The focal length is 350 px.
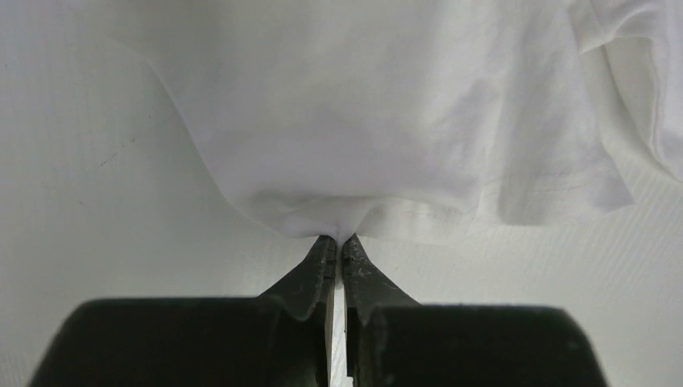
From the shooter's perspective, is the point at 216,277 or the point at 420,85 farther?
the point at 216,277

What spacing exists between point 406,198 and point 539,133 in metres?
0.06

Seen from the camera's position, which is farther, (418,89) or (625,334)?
(625,334)

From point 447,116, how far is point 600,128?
7.4cm

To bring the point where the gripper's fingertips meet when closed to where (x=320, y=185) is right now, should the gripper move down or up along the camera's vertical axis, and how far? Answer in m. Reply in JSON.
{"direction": "up", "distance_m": 0.024}

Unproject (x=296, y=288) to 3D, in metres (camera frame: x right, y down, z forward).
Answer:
(-0.012, 0.023, 0.087)

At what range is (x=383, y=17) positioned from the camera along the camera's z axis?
0.13m

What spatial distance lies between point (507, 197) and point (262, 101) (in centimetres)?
11.4

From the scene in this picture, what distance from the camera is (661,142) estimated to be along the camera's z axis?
15.1 cm

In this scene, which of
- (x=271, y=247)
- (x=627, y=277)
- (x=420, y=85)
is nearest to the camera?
(x=420, y=85)

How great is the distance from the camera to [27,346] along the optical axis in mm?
170

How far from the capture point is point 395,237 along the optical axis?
16.0 centimetres

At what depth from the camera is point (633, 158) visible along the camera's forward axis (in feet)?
0.53

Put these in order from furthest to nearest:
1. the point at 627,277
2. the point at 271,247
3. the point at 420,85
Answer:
the point at 627,277, the point at 271,247, the point at 420,85

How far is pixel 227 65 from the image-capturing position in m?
0.13

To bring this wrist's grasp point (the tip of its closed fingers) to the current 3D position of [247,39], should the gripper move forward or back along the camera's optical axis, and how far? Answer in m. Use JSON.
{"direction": "back", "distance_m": 0.023}

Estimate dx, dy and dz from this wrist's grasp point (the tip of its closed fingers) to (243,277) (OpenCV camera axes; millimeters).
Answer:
(-46, 20, 17)

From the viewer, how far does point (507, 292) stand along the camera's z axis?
0.18 meters

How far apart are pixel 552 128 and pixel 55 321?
9.62 inches

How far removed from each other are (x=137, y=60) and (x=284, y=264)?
10.3 cm

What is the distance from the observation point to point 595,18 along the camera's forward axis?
0.13 m

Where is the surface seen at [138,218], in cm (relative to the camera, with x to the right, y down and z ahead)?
(-8.9, 0.9, 15.0)

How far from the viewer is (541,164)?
146 millimetres

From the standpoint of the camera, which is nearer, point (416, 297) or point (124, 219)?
point (124, 219)

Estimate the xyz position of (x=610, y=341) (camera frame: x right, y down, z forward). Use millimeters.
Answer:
(160, 86, 205)

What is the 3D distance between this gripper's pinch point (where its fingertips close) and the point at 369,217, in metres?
0.02
